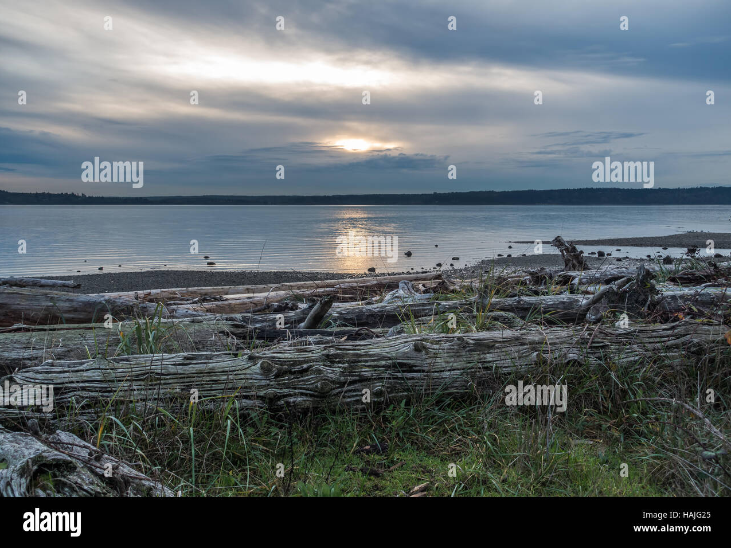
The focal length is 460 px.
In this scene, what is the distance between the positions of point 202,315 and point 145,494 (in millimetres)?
3505

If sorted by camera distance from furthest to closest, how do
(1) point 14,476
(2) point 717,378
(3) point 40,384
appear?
(2) point 717,378 → (3) point 40,384 → (1) point 14,476

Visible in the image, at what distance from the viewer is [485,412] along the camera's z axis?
3.65 metres

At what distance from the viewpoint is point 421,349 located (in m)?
3.93

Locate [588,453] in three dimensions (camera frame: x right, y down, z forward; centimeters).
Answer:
(153, 123, 317)

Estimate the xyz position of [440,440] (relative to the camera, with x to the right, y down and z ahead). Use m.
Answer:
(0.56, 1.24, 3.47)

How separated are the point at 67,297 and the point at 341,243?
2788cm

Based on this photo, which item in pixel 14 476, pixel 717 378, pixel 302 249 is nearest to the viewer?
pixel 14 476

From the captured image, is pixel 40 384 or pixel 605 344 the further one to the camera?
pixel 605 344

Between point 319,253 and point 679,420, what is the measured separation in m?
24.3

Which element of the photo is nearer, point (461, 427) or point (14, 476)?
point (14, 476)

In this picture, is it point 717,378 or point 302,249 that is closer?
point 717,378

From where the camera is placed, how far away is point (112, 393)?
338cm

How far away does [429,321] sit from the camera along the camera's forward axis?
5.44 metres

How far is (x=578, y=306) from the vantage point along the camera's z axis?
574cm

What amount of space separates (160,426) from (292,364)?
1.02 meters

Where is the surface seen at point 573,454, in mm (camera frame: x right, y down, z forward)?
(1386, 1201, 3087)

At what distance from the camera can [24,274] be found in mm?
17839

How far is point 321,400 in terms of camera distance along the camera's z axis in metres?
3.60

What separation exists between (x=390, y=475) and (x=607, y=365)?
225cm

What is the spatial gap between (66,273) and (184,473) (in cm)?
1915
